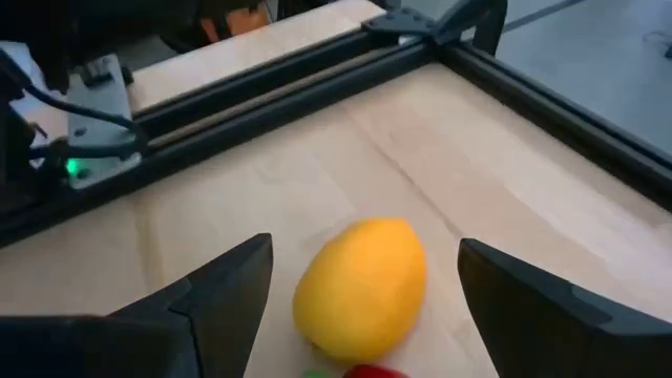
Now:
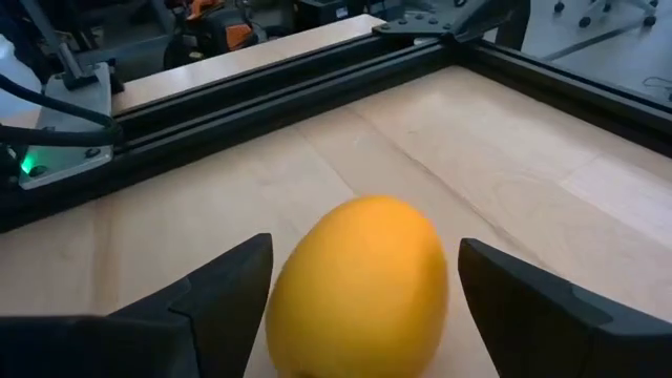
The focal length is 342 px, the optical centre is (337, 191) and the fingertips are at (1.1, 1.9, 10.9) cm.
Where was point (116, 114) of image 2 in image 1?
[135, 115]
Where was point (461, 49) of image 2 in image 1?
[440, 50]
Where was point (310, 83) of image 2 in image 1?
[305, 85]
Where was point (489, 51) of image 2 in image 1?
[465, 55]
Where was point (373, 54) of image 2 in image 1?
[362, 49]
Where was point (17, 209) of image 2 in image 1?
[70, 203]
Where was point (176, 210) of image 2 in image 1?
[199, 203]
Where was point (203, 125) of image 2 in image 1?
[214, 128]
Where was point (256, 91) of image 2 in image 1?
[258, 90]
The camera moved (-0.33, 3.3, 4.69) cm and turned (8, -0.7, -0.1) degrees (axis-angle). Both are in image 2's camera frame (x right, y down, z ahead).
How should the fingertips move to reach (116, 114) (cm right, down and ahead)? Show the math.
Match in image 1: (135, 115)
Lens distortion: small
Without the rotation = (135, 115) rotated by (-8, 0.7, 0.1) degrees = (145, 164)
Shift in y = 164 - 114 = 50 px
Pixels from centre = 164 - 191 = -27 px
Depth = (focal length × move down - pixels from centre × move ahead) / shift = (342 × 3.3 - (-27) × 4.69) / 50 = (1128.6 - (-126.63)) / 50 = 1255.23 / 50 = 25.1 cm
Right of the camera ≈ -16.5 cm
Down from the camera ≈ -5.7 cm
Offset = (right, down, depth) - fingertips = (-16.5, -5.7, 25.1) - (1.1, 1.9, 10.9) = (-17.6, -7.6, 14.2) cm
Between the fingers? no
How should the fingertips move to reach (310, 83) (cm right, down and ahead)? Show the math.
Match in image 1: (305, 85)
Lens distortion: small
Without the rotation = (305, 85) rotated by (-8, 0.7, 0.1) degrees = (310, 136)
Shift in y = 136 - 83 = 53 px
Pixels from centre = 136 - 191 = -55 px
Depth = (focal length × move down - pixels from centre × move ahead) / shift = (342 × 3.3 - (-55) × 4.69) / 53 = (1128.6 - (-257.95)) / 53 = 1386.55 / 53 = 26.2 cm
Right of the camera = (x - centre x) × depth / focal length = (310 - 337) × 26.2 / 342 = -2.1 cm
Down from the camera = (y - centre y) × depth / focal length = (83 - 191) × 26.2 / 342 = -8.3 cm
Offset = (right, down, depth) - fingertips = (-2.1, -8.3, 26.2) - (1.1, 1.9, 10.9) = (-3.2, -10.2, 15.3) cm
Between the fingers? no
